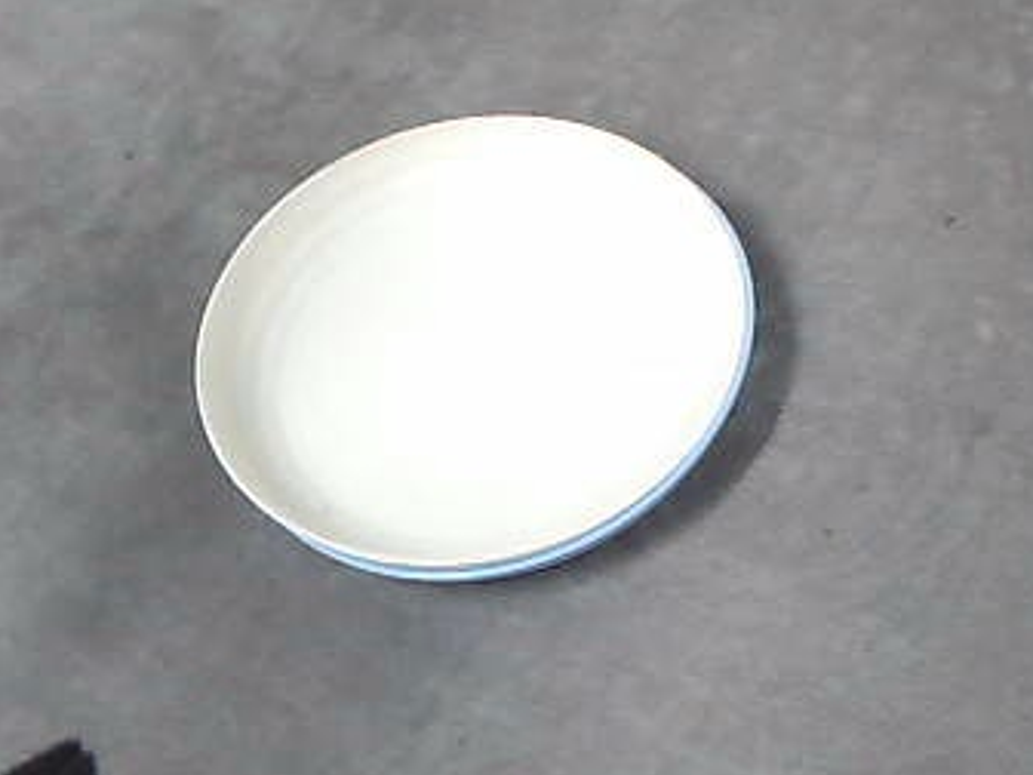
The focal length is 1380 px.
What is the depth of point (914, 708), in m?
0.42
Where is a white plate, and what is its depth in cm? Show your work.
Position in the image: (474, 345)
Opposite edges: (198, 349), (748, 349)
Apparent size = 748 - 198 = 550 px
Actual size ≈ 21.7 cm
Distance from the camera = focal length · actual size / apparent size = 1380 · 21.7 / 550 = 54.4 cm
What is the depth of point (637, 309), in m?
0.52
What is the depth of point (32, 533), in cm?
53.9
